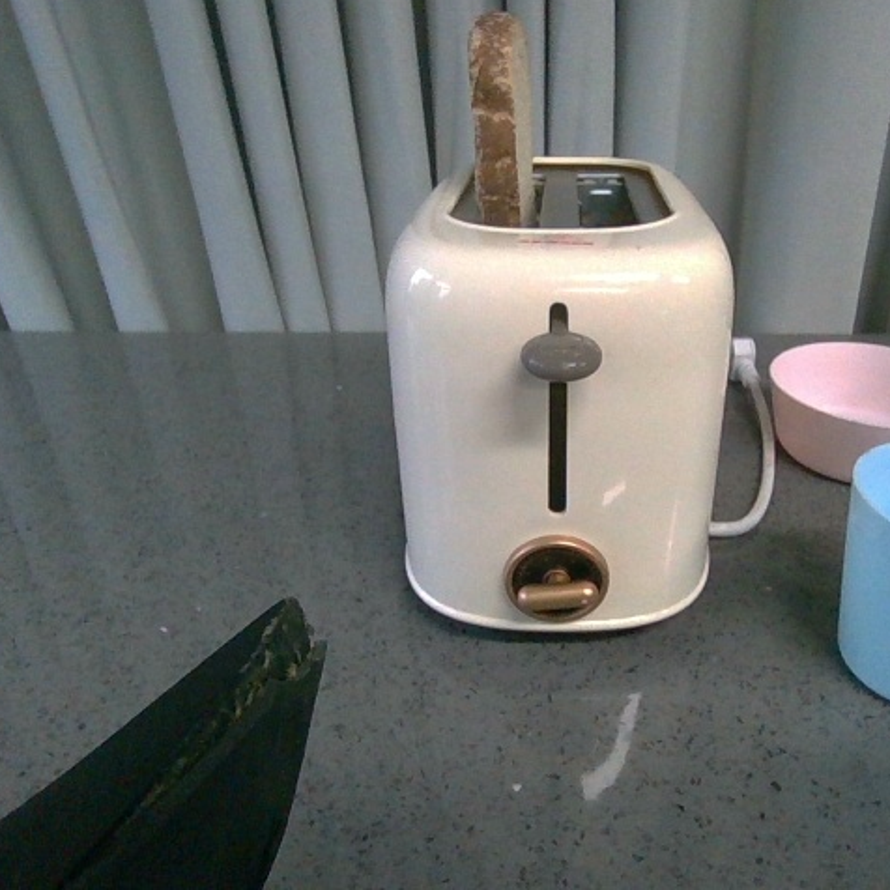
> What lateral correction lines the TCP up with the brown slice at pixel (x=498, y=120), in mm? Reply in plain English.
Lining my fingers up with the brown slice at pixel (x=498, y=120) takes a sideways move of 25 mm to the left.
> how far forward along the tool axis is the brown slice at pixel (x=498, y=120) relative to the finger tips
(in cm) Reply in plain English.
The along-axis distance from the fingertips to the brown slice at pixel (x=498, y=120) works out to 23.3 cm.
